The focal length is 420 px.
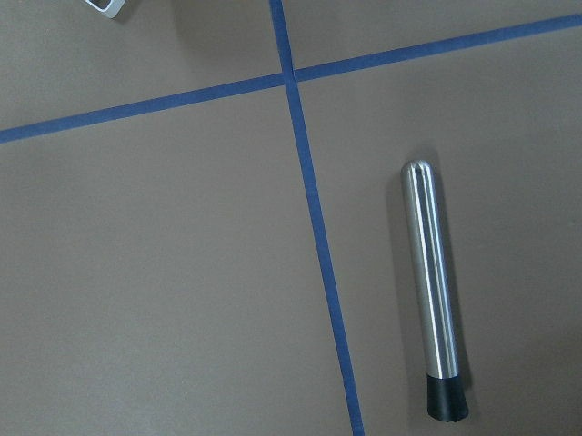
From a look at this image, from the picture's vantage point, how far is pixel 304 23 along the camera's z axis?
0.332m

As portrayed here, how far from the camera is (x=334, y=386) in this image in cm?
36.0

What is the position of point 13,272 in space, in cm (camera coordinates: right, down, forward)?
(-23.2, 4.3, 35.2)

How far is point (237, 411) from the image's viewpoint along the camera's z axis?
0.363 m

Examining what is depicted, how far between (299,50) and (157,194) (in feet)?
0.533

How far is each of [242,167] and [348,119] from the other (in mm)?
94

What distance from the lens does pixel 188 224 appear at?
0.348 meters

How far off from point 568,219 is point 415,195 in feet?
0.436

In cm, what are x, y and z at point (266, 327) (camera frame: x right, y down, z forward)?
(-2.1, 9.0, 35.6)

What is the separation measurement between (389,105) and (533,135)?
11.8 cm

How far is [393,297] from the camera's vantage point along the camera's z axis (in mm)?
352

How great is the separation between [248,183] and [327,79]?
104 millimetres

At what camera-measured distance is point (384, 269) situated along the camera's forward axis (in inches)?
13.79

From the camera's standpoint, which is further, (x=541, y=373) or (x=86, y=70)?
(x=541, y=373)

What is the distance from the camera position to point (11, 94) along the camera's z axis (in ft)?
1.110

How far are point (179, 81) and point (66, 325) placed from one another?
0.225 metres

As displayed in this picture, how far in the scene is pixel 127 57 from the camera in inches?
13.19

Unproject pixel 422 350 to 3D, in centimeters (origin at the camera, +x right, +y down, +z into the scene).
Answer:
(11.0, 10.9, 35.7)

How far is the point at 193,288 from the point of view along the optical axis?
353 mm
